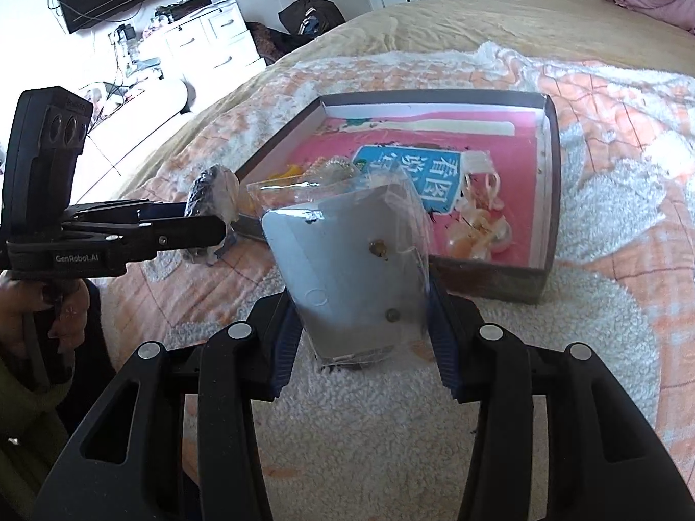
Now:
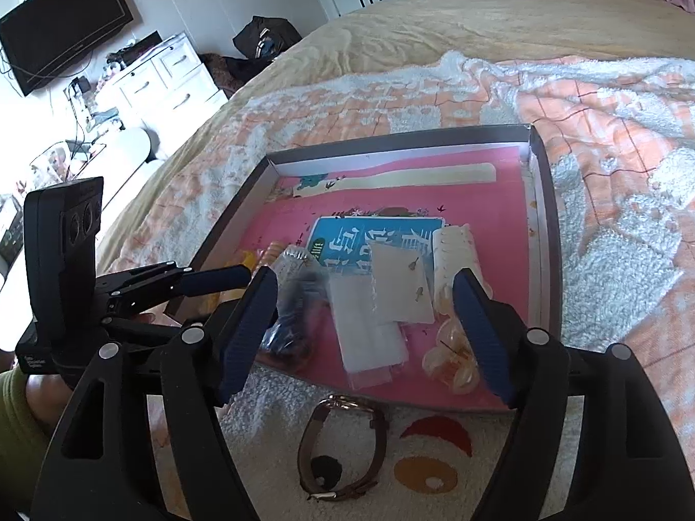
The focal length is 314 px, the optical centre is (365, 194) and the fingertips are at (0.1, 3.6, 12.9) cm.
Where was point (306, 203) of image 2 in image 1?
[351, 136]
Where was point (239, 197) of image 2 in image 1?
[286, 129]
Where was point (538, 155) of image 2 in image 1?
[550, 119]
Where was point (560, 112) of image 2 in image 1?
[573, 94]
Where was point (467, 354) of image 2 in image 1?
[484, 230]
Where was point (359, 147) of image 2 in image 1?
[402, 97]
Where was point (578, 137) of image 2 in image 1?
[586, 114]
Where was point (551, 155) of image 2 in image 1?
[561, 122]
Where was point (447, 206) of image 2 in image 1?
[472, 147]
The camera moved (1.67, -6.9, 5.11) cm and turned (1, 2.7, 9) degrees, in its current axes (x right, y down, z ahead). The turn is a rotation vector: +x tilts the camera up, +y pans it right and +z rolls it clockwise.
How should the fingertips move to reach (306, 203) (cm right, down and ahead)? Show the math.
In image 1: (351, 136)
Lens distortion: small
With the camera's turn undone = (351, 136) rotated by (-1, -2.7, -9) degrees = (328, 145)
Parallax in y = 145 - 203 = -58 px
Pixels from centre = 145 - 194 = -49 px
Depth = (focal length * move down - pixels from centre * move ahead) / parallax = (314 * (-6.9) - (-49) * 5.11) / (-58) = (-2166.6 - (-250.39)) / (-58) = -1916.21 / (-58) = 33.0 cm
Right of the camera = (x - centre x) * depth / focal length = (306 - 365) * 33.0 / 314 = -6.2 cm
Down from the camera = (y - centre y) * depth / focal length = (203 - 194) * 33.0 / 314 = 0.9 cm
Offset = (right, down, depth) - fingertips = (-6.2, 0.9, 33.0) - (0.1, 3.6, 12.9) = (-6.3, -2.7, 20.1) cm
Between the fingers? no
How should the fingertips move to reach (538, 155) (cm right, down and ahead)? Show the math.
In image 1: (550, 119)
Lens distortion: too large to triangulate
Estimated depth ≈ 22.9 cm
Right of the camera ≈ 14.2 cm
Down from the camera ≈ -3.2 cm
Offset = (right, down, depth) - fingertips = (14.2, -3.2, 22.9) - (0.1, 3.6, 12.9) = (14.1, -6.8, 10.0) cm
Between the fingers? no
